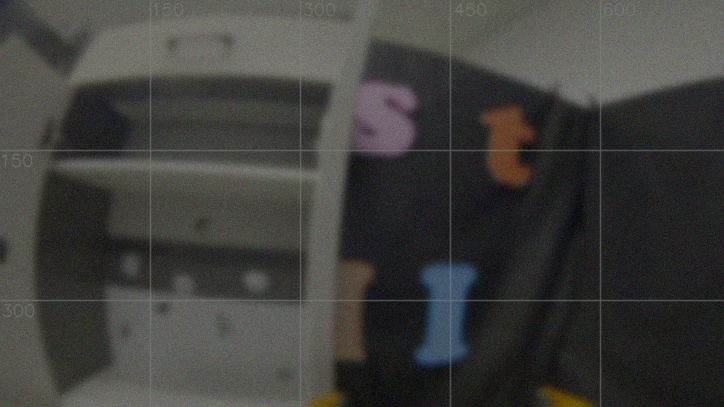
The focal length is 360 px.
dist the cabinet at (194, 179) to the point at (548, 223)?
Roughly 92.8 centimetres

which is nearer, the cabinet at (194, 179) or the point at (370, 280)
The cabinet at (194, 179)

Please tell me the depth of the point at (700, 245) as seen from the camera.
Roughly 56.9 centimetres

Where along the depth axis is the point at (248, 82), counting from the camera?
Roughly 48.6 centimetres

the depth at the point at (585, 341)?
Roughly 81.1 centimetres

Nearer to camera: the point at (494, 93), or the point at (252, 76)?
The point at (252, 76)

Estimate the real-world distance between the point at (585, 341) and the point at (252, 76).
Roughly 111.8 centimetres

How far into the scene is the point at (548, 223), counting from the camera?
Roughly 93.7 centimetres

